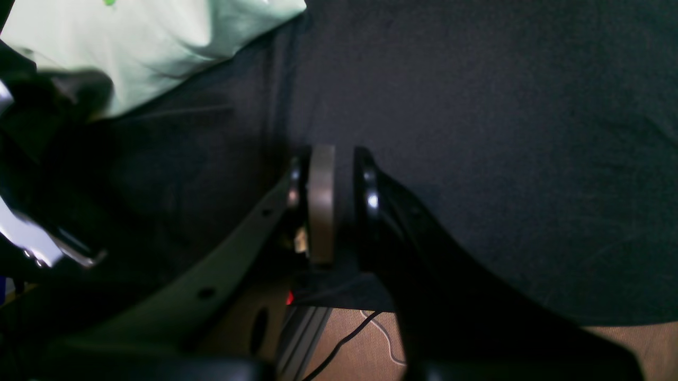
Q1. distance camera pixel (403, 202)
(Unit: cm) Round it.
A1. 9

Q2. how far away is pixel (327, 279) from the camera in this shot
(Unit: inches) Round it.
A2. 9

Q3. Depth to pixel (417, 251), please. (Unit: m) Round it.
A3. 0.07

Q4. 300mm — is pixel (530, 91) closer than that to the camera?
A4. yes

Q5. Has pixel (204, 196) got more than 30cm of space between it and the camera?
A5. no

